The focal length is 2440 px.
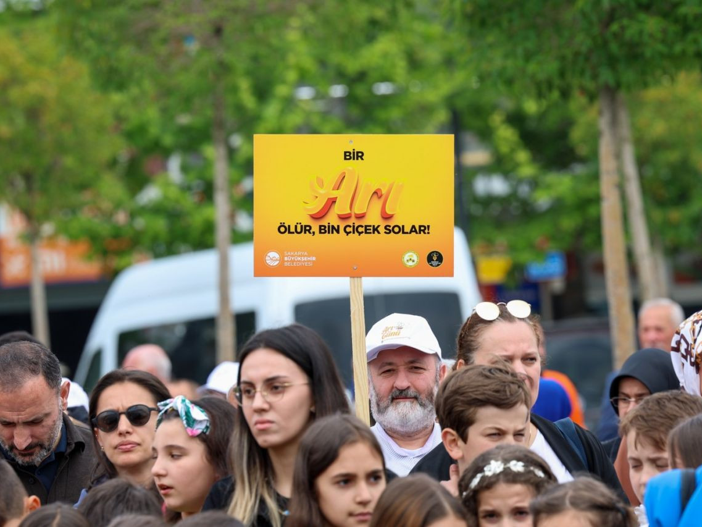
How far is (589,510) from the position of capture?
7.41 m

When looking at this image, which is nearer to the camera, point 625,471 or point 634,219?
point 625,471

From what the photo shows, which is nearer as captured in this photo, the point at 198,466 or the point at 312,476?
the point at 312,476

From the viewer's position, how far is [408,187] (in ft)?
35.5

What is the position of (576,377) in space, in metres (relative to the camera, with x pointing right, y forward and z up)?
(2.38, 25.69, -1.20)

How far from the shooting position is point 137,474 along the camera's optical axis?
1039 centimetres

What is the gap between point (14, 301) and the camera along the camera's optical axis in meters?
52.4

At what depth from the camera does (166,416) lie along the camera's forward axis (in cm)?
926

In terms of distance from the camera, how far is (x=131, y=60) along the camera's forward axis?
23.0 meters

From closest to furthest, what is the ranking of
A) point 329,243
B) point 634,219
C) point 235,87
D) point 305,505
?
1. point 305,505
2. point 329,243
3. point 634,219
4. point 235,87

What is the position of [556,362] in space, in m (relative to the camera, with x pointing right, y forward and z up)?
(2.16, 25.57, -1.04)

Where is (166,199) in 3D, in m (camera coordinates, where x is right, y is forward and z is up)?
(-2.71, 35.77, 0.93)

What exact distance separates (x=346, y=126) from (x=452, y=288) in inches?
463

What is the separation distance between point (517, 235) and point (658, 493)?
31.8 meters

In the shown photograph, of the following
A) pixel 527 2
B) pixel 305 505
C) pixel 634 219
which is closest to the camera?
pixel 305 505

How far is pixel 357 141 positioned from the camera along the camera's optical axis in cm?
1071

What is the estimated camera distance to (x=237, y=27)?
23247 mm

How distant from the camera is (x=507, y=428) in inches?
338

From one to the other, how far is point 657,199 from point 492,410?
96.7 feet

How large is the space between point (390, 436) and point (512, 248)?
93.6ft

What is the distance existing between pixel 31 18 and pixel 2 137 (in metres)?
8.68

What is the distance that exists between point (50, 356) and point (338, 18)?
13.6 metres

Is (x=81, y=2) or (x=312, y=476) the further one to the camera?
(x=81, y=2)
